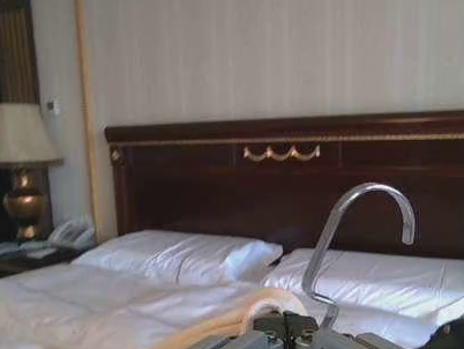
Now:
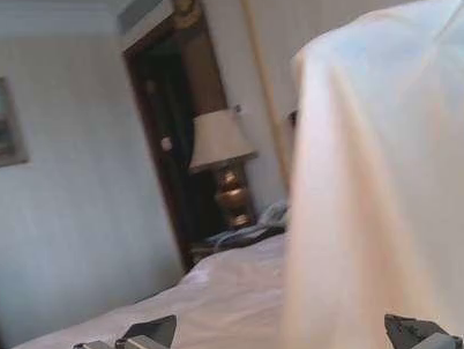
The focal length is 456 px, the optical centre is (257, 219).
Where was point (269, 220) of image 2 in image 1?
[62, 239]
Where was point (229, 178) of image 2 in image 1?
[24, 182]
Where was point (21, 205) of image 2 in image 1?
out of view
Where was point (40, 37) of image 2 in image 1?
out of view
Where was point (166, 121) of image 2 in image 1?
out of view
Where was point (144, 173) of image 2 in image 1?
out of view
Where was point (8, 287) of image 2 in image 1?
out of view
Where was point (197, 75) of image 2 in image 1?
[8, 55]
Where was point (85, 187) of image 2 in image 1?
out of view
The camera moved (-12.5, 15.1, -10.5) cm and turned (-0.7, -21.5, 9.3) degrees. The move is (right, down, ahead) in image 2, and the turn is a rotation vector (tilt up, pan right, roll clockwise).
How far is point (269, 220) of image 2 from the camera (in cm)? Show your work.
Match in image 1: (62, 239)
Lens distortion: small
Corrected for the turn = (62, 239) rotated by (0.7, 21.5, -9.3) degrees = (248, 248)
Shift in y = 248 - 220 = 28 px
Pixels from centre = 248 - 219 = 29 px
Depth = (focal length * move down - pixels from centre * move ahead) / shift = (456 * 15.1 - 29 * (-10.5)) / 28 = (6885.6 - (-304.5)) / 28 = 7190.1 / 28 = 256.8 cm
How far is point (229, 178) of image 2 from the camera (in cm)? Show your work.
Match in image 1: (24, 182)
Lens distortion: small
Corrected for the turn = (24, 182) rotated by (0.7, 21.5, -9.3) degrees = (209, 202)
Shift in y = 202 - 178 = 24 px
Pixels from centre = 202 - 219 = -17 px
Depth = (focal length * move down - pixels from centre * move ahead) / shift = (456 * 15.1 - (-17) * (-10.5)) / 24 = (6885.6 - 178.5) / 24 = 6707.1 / 24 = 279.5 cm
